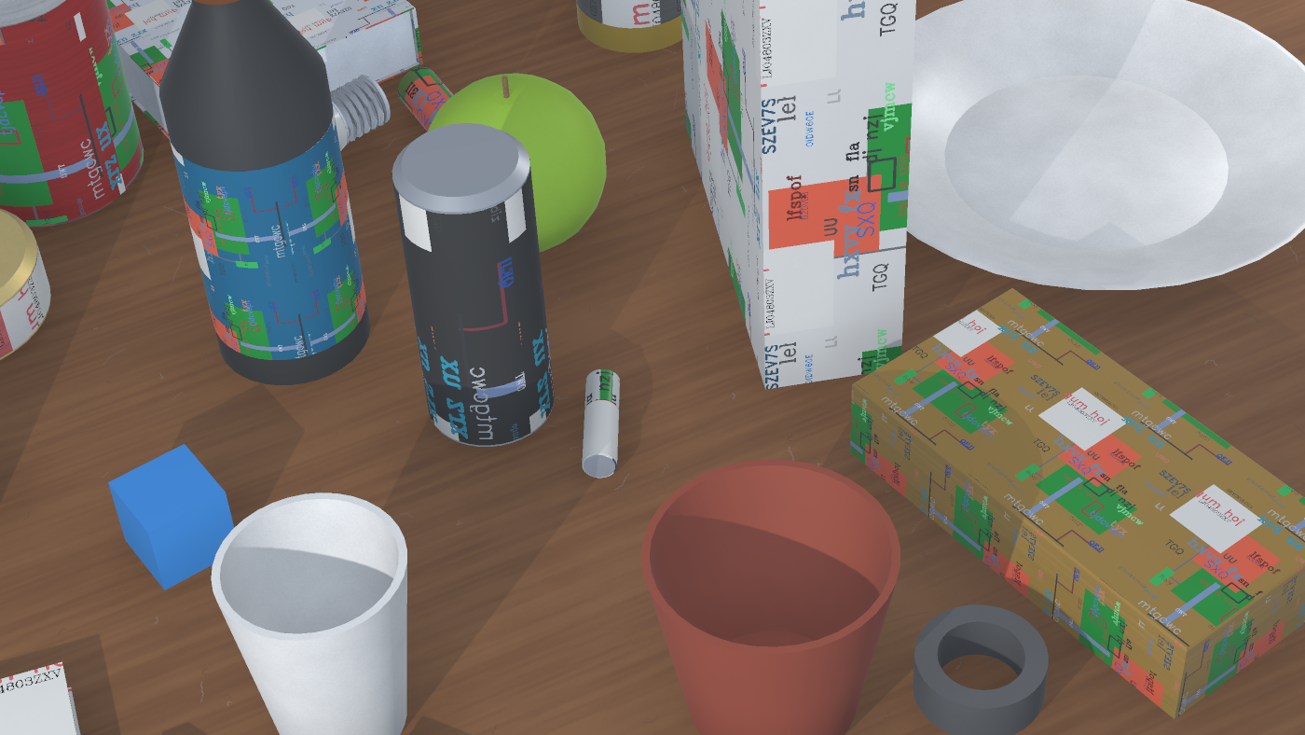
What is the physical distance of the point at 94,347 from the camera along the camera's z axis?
3.340 ft

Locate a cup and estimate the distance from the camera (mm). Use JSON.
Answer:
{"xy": [771, 589], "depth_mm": 869}

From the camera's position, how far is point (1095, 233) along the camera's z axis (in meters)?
1.04

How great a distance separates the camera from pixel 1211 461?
0.88 metres

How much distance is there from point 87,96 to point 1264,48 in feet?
1.80

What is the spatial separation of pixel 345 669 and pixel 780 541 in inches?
6.61

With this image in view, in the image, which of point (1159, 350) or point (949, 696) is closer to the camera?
point (949, 696)

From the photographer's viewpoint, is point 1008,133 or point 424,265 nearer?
point 424,265

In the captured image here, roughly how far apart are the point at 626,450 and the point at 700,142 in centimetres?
17.8

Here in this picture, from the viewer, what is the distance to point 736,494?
0.84 m

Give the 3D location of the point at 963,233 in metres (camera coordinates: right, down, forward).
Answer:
(0.138, -0.059, 1.029)

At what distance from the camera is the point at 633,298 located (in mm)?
1025

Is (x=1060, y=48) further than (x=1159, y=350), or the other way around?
(x=1060, y=48)

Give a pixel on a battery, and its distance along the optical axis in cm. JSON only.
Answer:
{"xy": [601, 423], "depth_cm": 95.0}

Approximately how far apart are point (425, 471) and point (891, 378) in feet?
0.64

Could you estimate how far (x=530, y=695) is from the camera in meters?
0.87

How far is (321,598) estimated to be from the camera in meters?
0.86

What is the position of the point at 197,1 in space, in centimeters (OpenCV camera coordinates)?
(-17.3, -13.9, 88.3)

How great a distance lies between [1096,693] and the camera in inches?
33.74
